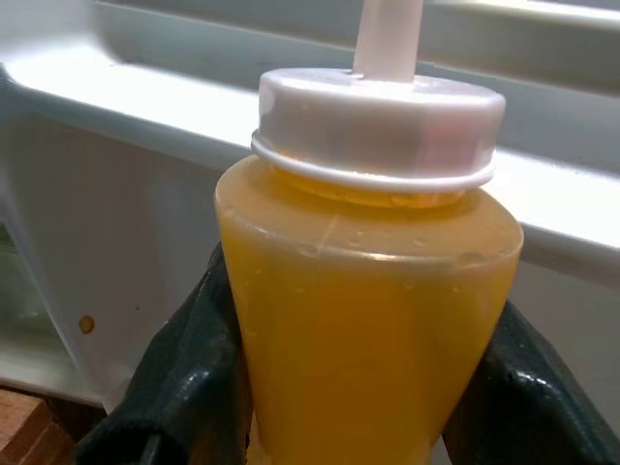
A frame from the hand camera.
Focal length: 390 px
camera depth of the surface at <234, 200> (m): 0.061
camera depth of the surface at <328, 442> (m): 0.064
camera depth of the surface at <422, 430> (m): 0.063
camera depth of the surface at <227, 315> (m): 0.061
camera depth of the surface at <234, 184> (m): 0.065
